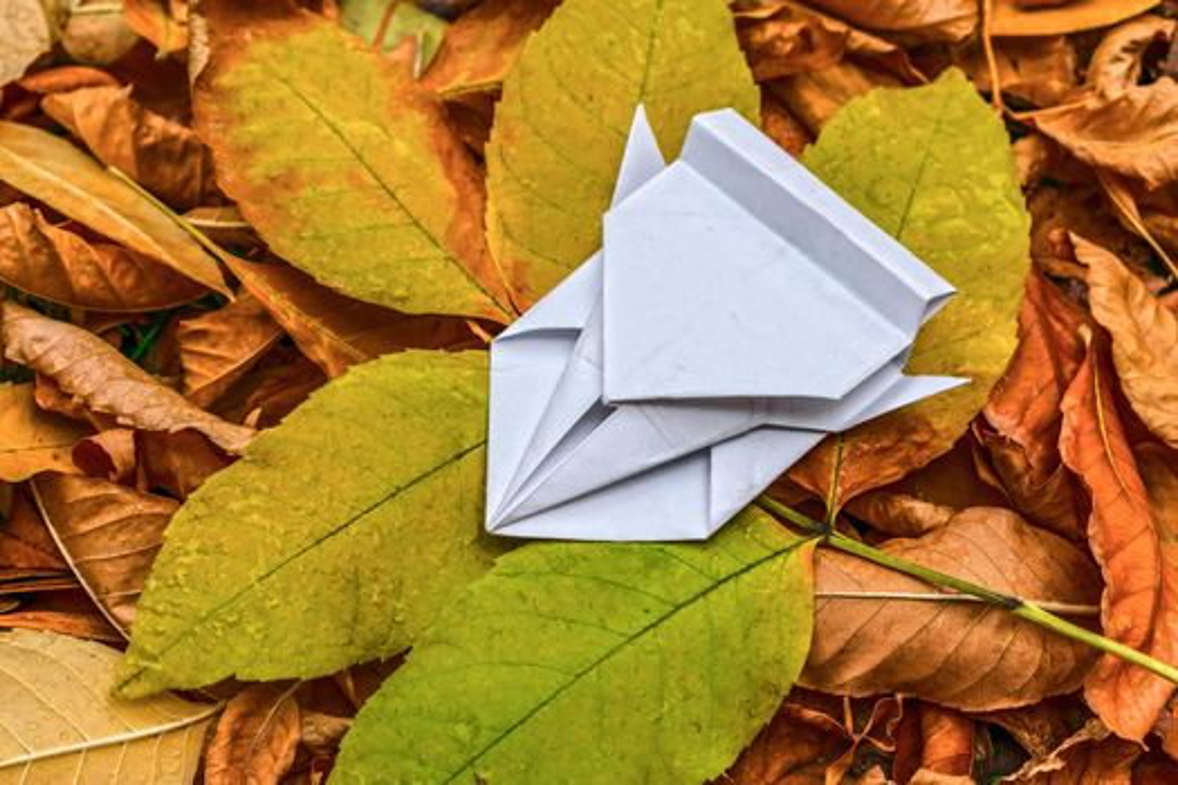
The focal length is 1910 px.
The white folded paper is at a depth of 418 millimeters.
In camera coordinates, the brown dry leaf at x=952, y=629 has a depth of 438 millimeters.
The yellow-green leaf at x=954, y=232 and the brown dry leaf at x=952, y=629 are 91 millimeters apart.
In this image, the depth of the point at x=580, y=285 is roughly 433 millimeters.
The camera's distance to the point at x=642, y=418 comes out to 419 millimeters.
Between the white folded paper at x=698, y=346 and the point at x=759, y=449, the distance is 30 millimeters.
